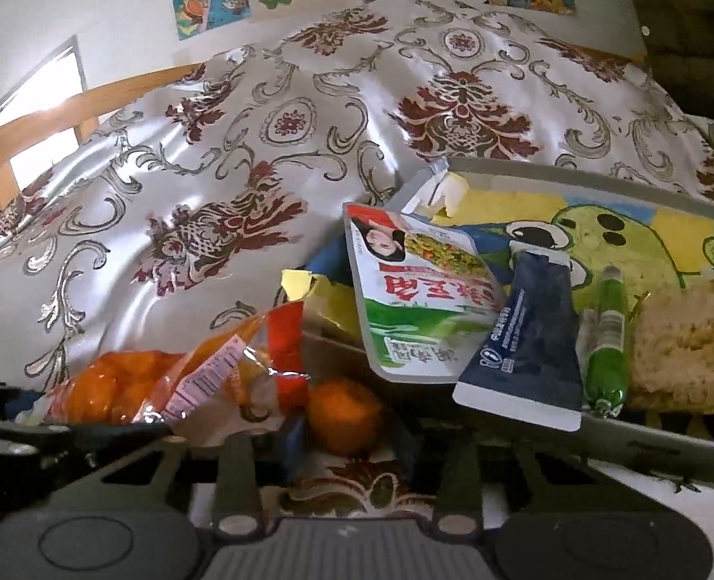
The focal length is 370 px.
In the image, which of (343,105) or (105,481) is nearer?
(105,481)

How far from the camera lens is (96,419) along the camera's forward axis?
106mm

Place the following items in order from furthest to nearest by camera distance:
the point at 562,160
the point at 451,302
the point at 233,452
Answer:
the point at 562,160 > the point at 451,302 > the point at 233,452

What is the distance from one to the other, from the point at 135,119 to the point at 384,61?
0.375 m

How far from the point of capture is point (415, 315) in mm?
153

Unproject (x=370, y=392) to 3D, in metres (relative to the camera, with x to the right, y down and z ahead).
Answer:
(0.005, 0.040, 0.141)

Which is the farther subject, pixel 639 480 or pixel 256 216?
pixel 256 216

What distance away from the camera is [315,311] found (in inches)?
6.34

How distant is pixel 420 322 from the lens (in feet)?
0.487

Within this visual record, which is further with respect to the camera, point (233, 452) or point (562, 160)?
point (562, 160)

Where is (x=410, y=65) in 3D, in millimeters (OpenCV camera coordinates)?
(67, -281, 400)

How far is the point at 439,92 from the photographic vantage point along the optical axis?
0.378 metres

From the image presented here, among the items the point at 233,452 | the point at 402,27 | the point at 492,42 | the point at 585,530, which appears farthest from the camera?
the point at 402,27

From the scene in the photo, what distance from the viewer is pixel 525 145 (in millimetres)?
344

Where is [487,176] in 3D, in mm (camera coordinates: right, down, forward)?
(120, -107, 320)

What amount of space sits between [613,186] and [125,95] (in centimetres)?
74.0

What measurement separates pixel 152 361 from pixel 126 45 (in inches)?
51.53

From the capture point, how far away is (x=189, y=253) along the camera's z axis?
24.5cm

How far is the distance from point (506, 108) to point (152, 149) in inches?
15.43

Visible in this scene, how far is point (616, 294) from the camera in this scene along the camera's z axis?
15.8 centimetres

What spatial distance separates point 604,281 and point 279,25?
3.257ft

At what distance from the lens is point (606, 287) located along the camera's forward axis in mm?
168

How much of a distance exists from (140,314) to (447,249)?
18.7cm
